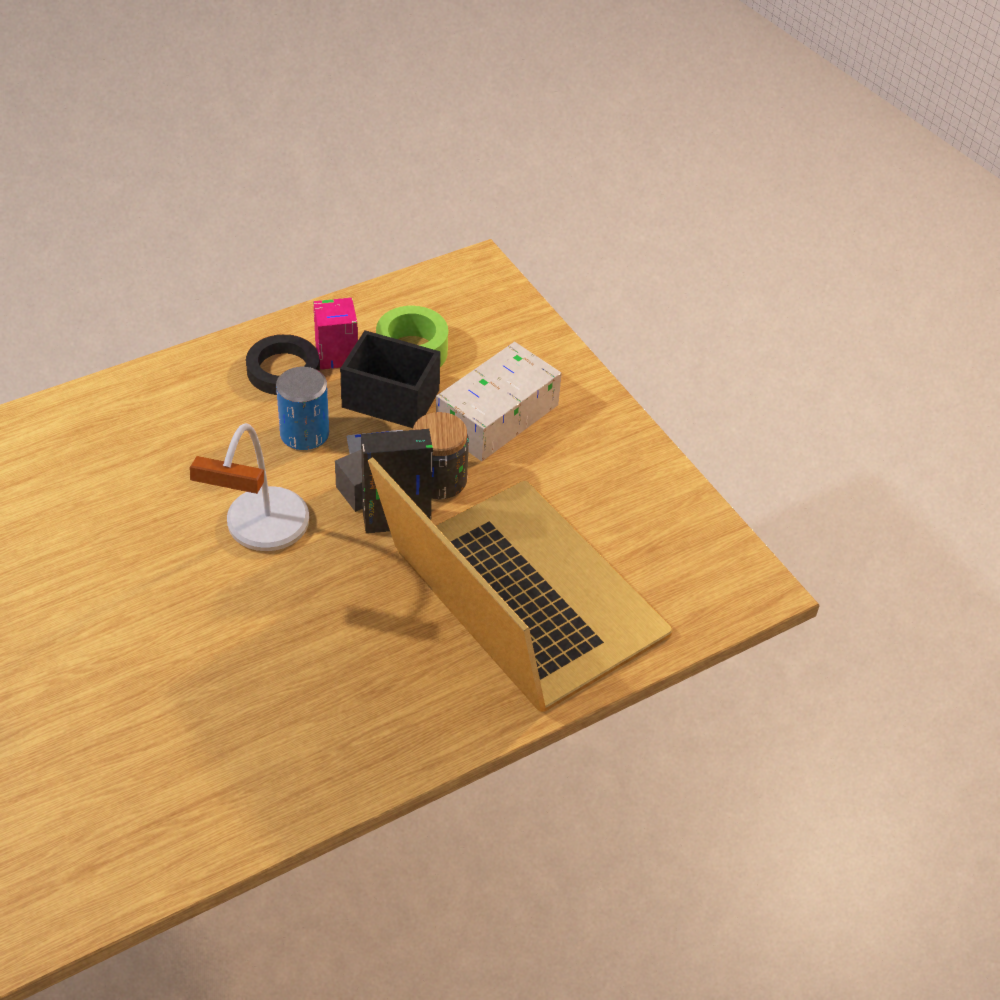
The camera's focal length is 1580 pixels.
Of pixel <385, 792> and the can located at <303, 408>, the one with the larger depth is the can located at <303, 408>.
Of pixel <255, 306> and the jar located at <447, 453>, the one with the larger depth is pixel <255, 306>.
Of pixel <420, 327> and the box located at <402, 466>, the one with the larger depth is pixel <420, 327>.
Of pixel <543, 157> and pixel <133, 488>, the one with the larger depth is pixel <543, 157>.
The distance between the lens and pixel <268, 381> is 8.0ft.
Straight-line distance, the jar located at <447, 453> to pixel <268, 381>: 1.2ft.
